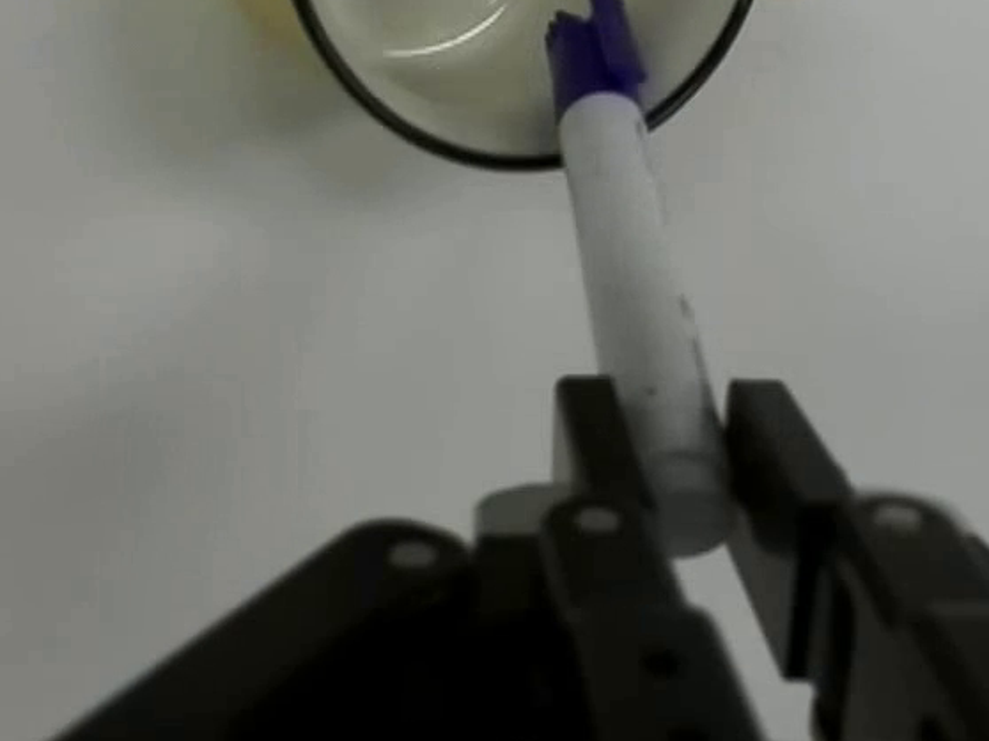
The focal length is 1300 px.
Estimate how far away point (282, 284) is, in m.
0.317
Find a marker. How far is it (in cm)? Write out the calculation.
Pixel: (633, 259)
Edges: (583, 286), (673, 266)
Span in the image = sqrt((673 - 583)^2 + (286 - 266)^2) = 92 px
Actual span: about 1.3 cm
Depth = focal length * actual span / span in the image = 1300 * 1.3 / 92 = 18.4 cm
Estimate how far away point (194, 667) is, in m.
0.104
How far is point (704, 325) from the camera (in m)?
0.362
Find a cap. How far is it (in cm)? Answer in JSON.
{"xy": [592, 54], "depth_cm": 23.0}
